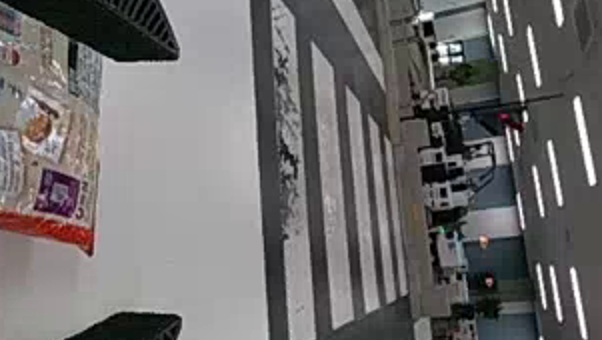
Comparing the point at (229, 197) with the point at (131, 299), the nearer to the camera is the point at (131, 299).
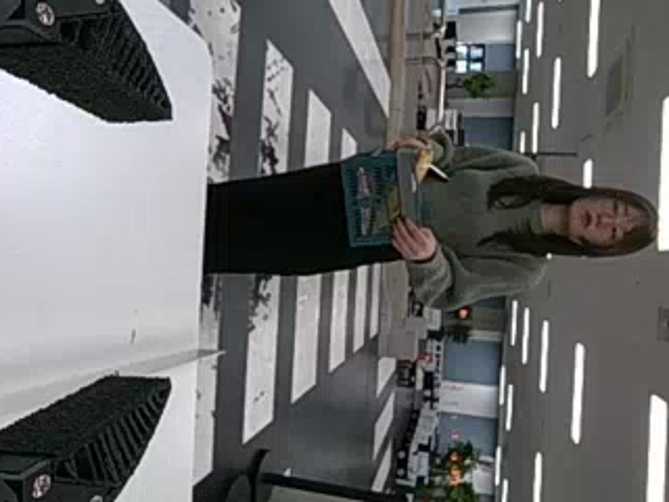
Comparing the point at (314, 400) with the point at (145, 344), the nearer to the camera is the point at (145, 344).
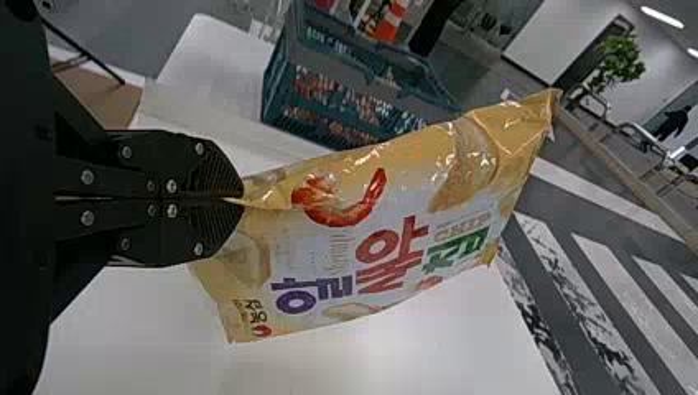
Comparing the point at (573, 145) with the point at (611, 349), the nearer to the camera is the point at (611, 349).
